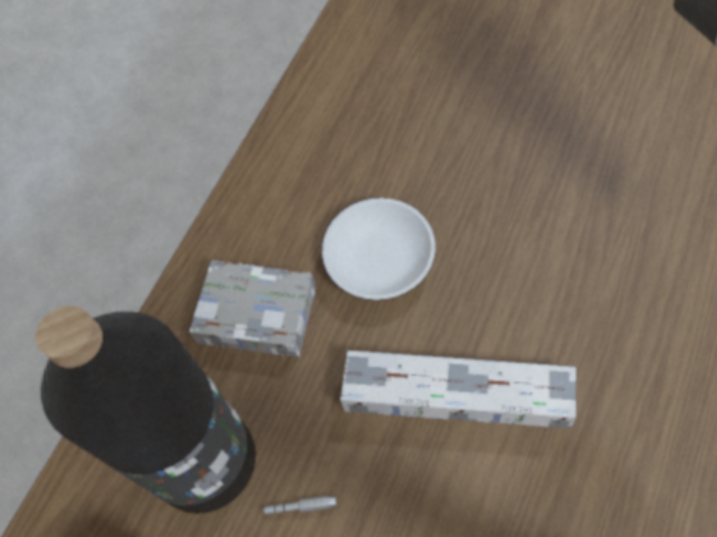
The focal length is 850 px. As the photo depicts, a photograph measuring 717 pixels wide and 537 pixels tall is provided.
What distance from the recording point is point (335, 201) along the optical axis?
0.86 meters

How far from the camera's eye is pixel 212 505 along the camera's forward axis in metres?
0.73

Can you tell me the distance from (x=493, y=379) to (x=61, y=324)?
377mm

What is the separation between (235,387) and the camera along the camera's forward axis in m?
0.79

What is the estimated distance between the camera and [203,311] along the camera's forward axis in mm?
794

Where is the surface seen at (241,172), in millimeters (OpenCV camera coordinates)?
(-120, -99, 889)

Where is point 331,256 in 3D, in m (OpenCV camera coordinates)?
(-0.025, -0.012, 0.817)

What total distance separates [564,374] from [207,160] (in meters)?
1.39

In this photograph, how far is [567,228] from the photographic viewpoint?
82.8cm

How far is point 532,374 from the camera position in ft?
2.40

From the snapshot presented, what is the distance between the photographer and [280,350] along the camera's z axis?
0.79m

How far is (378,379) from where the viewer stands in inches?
29.31

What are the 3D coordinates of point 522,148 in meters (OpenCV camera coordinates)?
(0.172, -0.126, 0.873)

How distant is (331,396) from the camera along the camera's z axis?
0.78 meters
